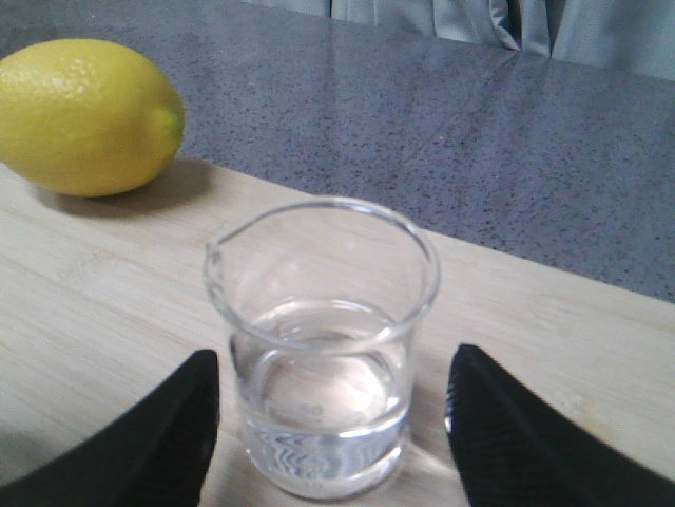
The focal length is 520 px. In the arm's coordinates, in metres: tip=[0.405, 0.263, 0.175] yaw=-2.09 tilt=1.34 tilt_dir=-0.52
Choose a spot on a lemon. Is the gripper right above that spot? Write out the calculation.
Lemon: pixel (92, 116)
Going straight down, the gripper lands at: (345, 440)
Offset right in the picture ≈ -0.091 m
Offset up in the picture ≈ 0.111 m
Picture right, in the arm's axes = (cos(yaw), sin(yaw)) = (cos(-2.09), sin(-2.09)) = (-0.496, -0.868)
Picture up, in the arm's axes = (-sin(yaw), cos(yaw)) = (0.868, -0.496)
Move = offset right × picture right + offset up × picture up = -0.091 × (-0.496, -0.868) + 0.111 × (0.868, -0.496) = (0.141, 0.024) m
Goal = tip + move = (0.405, 0.263) + (0.141, 0.024) = (0.546, 0.287) m
Distance to move = √(0.141² + 0.024²) = 0.143 m
Lined up (within 0.02 m)? 0.143 ≥ 0.02, so no
